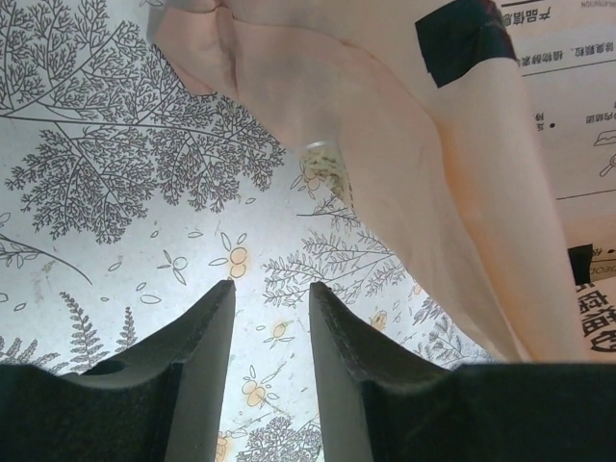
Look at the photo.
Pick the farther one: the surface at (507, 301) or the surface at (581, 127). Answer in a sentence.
The surface at (581, 127), it's more distant.
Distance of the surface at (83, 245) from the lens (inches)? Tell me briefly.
Looks like 6.2 inches.
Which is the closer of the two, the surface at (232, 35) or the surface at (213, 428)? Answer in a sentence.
That would be the surface at (213, 428).
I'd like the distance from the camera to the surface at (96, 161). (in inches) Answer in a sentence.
The camera is 6.1 inches from the surface at (96, 161).
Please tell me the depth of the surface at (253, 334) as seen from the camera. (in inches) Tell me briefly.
Somewhere near 9.0 inches.
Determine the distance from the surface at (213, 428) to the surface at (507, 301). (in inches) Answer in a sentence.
The distance is about 3.1 inches.
